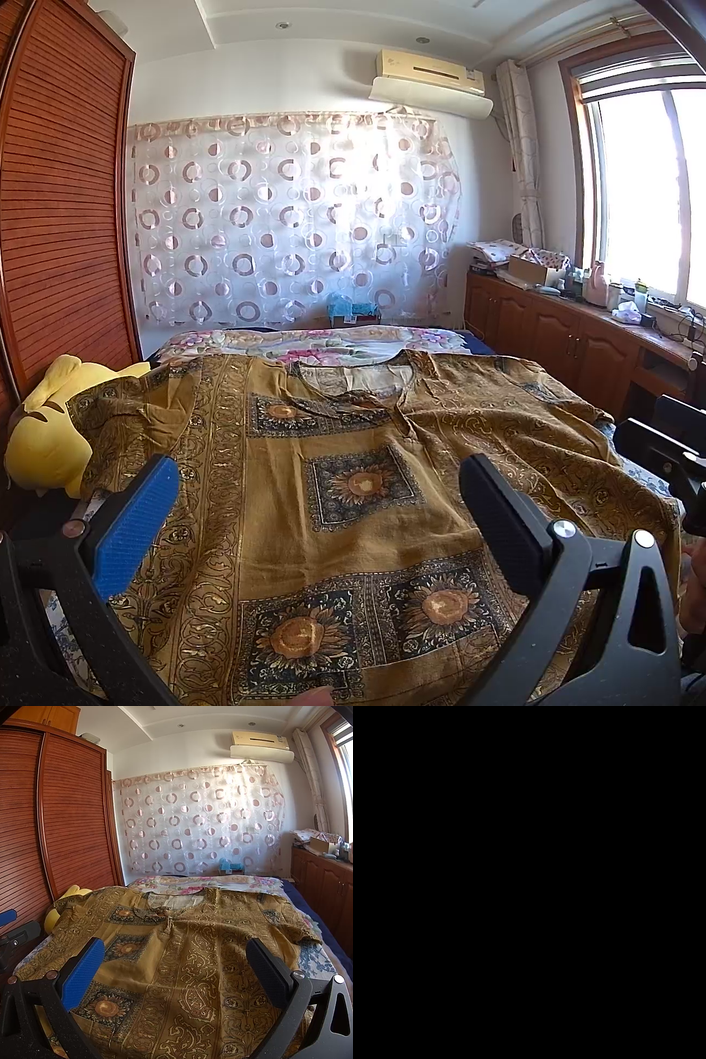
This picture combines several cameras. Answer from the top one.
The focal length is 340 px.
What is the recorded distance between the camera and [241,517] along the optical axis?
0.224m

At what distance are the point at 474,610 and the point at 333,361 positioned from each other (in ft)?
3.351

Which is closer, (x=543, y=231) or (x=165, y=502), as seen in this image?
(x=165, y=502)

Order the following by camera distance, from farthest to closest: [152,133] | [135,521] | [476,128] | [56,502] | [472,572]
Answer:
[476,128]
[152,133]
[56,502]
[472,572]
[135,521]

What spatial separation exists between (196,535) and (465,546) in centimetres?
19.9

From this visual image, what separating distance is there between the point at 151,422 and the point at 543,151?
2.340 metres

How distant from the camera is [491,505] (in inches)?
3.16

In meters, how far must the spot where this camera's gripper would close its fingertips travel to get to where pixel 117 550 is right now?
0.085

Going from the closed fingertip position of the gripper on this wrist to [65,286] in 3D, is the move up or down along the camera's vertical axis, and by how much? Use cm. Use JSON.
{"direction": "up", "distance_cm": 22.6}

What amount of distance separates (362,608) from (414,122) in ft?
7.435

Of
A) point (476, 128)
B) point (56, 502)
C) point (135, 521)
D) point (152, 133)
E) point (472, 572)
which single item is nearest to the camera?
point (135, 521)

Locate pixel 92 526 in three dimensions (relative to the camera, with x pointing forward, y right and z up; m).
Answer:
(0.054, -0.062, -0.042)

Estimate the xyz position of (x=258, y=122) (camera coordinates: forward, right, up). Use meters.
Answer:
(1.565, -0.510, 1.366)

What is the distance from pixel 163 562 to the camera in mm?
173

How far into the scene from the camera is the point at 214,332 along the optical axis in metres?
1.370

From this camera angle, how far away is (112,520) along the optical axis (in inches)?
2.32

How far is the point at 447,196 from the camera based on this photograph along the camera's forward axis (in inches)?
75.37

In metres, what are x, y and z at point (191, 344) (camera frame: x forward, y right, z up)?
(1.218, -0.637, 0.037)

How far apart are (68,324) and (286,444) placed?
77.9 centimetres

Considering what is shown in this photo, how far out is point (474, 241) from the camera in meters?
2.052

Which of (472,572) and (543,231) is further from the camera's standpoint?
(543,231)

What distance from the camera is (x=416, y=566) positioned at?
190 mm

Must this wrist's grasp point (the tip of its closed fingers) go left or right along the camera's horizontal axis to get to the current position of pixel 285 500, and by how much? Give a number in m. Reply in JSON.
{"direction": "left", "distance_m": 0.040}

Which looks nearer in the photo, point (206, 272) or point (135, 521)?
point (135, 521)

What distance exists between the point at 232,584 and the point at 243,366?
0.293m

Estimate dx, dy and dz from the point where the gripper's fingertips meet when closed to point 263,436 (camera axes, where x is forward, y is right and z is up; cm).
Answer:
(19.5, -7.7, -4.6)

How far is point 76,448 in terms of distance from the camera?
17.18 inches
